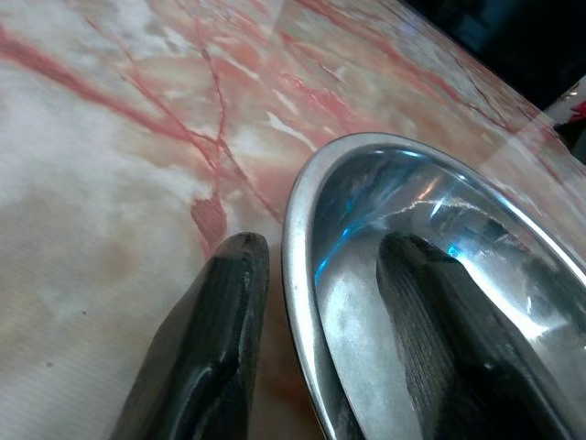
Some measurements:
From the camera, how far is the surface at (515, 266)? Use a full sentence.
Relative to the camera, the surface at (515, 266) sits at a depth of 19.2cm.
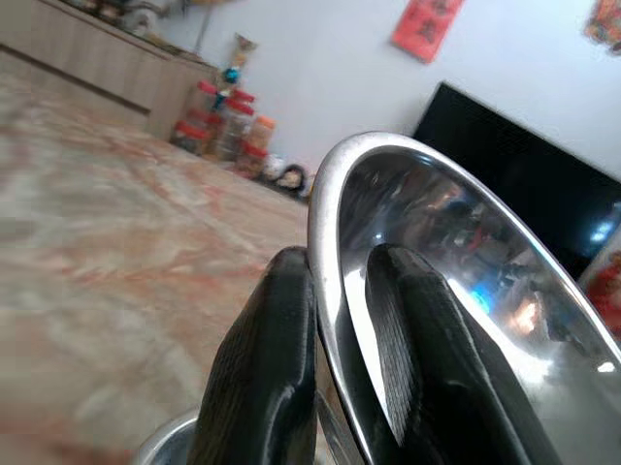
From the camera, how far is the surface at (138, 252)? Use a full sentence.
Relative to the camera, the surface at (138, 252) sits at a depth of 43.2cm.
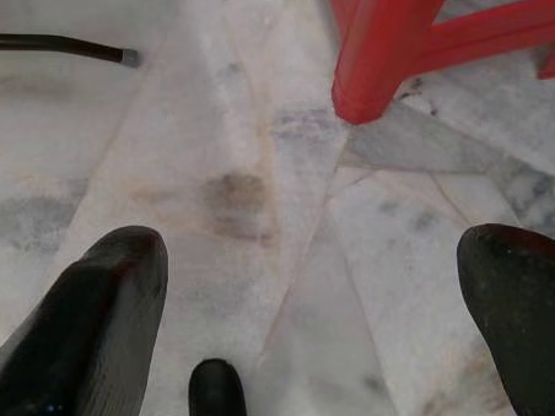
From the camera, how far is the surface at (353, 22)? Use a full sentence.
Relative to the camera, the surface at (353, 22) sits at a depth of 57.3cm.
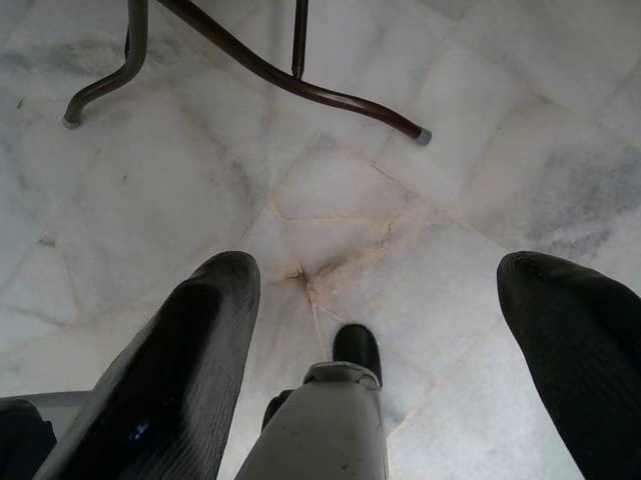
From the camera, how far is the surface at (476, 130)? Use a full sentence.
Relative to the camera, the surface at (476, 130) sits at a depth of 67.3cm.
